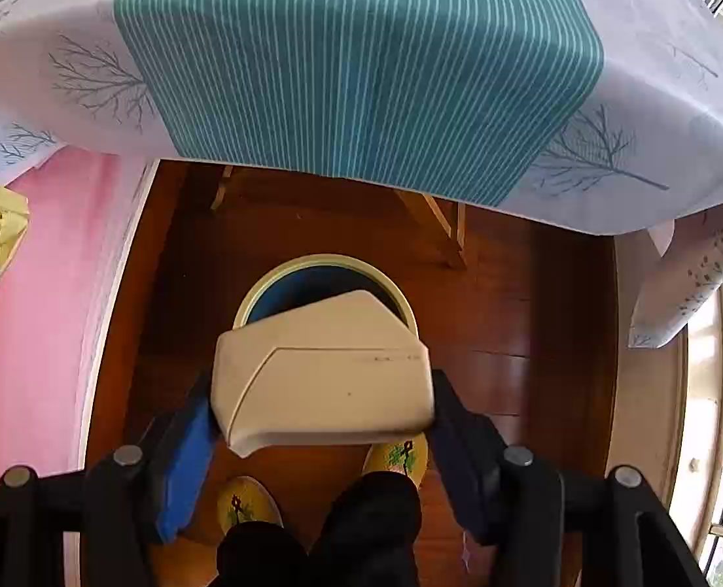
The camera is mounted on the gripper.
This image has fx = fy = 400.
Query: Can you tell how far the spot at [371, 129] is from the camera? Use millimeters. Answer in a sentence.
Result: The spot at [371, 129] is at a depth of 206 mm.
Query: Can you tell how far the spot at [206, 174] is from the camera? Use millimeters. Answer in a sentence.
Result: The spot at [206, 174] is at a depth of 807 mm.
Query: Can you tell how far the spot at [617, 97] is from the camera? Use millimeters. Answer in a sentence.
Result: The spot at [617, 97] is at a depth of 142 mm.
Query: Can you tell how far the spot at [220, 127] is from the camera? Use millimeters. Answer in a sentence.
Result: The spot at [220, 127] is at a depth of 218 mm.
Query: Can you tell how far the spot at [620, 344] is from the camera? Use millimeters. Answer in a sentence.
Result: The spot at [620, 344] is at a depth of 697 mm.
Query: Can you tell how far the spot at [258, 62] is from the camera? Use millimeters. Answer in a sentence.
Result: The spot at [258, 62] is at a depth of 162 mm.
